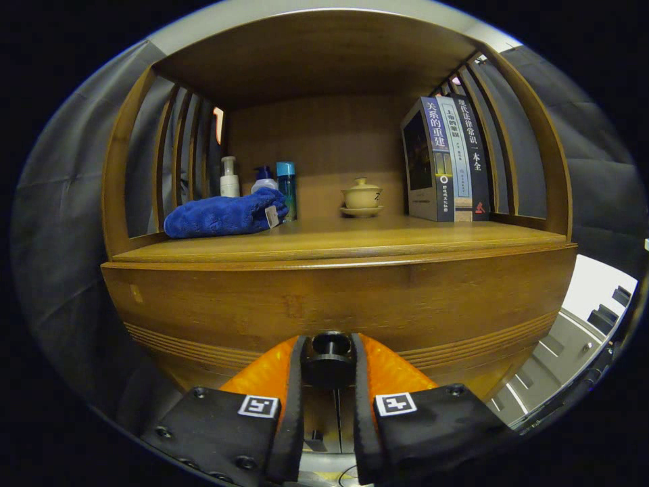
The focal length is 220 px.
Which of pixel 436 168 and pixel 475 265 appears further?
pixel 436 168

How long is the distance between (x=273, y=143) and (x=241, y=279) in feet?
1.459

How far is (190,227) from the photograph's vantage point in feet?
0.936

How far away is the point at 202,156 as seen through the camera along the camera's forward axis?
1.282ft

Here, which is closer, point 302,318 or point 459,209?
point 302,318

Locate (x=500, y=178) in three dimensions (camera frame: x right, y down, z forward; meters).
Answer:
(0.277, -0.123, 0.254)

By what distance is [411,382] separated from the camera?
79 mm

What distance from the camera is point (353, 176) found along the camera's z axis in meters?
0.477

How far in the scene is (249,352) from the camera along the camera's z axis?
0.545 feet

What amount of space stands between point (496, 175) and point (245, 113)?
59.5 centimetres

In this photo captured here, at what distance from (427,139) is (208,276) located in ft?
1.184

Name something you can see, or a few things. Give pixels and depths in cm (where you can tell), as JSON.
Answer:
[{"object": "wooden table", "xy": [337, 243]}, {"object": "folded blue towel", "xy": [226, 215], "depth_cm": 27.4}, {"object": "round black knob", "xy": [328, 354]}, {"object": "white pump bottle", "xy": [229, 178], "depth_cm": 45.1}, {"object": "saucer", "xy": [361, 212], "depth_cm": 40.4}, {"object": "blue-capped bottle", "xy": [286, 186], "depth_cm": 43.6}]

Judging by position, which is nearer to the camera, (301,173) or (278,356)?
(278,356)

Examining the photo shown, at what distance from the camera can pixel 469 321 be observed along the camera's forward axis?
0.154 m

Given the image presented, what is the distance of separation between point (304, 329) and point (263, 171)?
1.301 feet

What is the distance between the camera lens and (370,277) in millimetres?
156

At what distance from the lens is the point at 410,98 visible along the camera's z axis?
16.80 inches

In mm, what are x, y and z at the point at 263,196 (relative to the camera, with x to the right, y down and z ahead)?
(-98, -88, 344)
